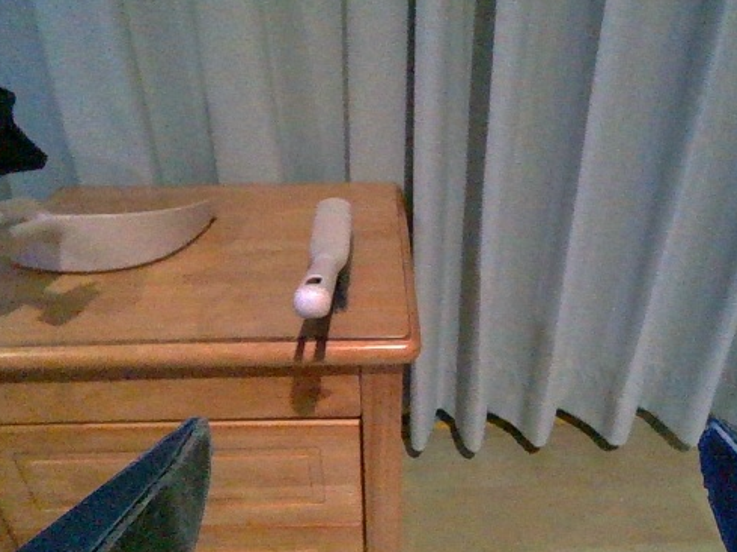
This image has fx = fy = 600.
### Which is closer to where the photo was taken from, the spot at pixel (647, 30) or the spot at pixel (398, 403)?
the spot at pixel (398, 403)

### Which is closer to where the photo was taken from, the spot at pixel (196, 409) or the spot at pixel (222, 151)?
the spot at pixel (196, 409)

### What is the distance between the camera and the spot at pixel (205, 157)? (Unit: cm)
86.0 cm

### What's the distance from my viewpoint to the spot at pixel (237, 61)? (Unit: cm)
76.7 cm

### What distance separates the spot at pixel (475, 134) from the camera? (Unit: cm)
79.7 cm

